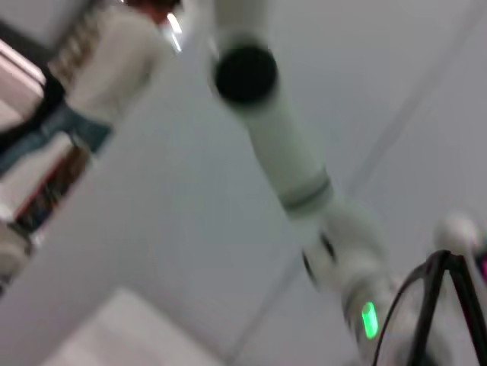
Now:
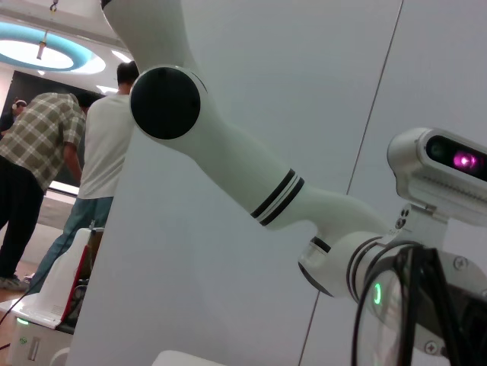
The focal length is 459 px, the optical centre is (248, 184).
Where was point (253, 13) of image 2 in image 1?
out of view
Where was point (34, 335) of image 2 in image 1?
out of view
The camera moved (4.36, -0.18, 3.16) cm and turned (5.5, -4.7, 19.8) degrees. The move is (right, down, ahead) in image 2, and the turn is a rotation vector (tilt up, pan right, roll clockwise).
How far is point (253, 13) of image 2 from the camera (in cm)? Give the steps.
Match in image 1: out of view, so can't triangulate
Estimated depth ≈ 73.2 cm
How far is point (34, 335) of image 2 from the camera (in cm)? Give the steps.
Match in image 1: out of view, so can't triangulate
Estimated depth ≈ 137.5 cm
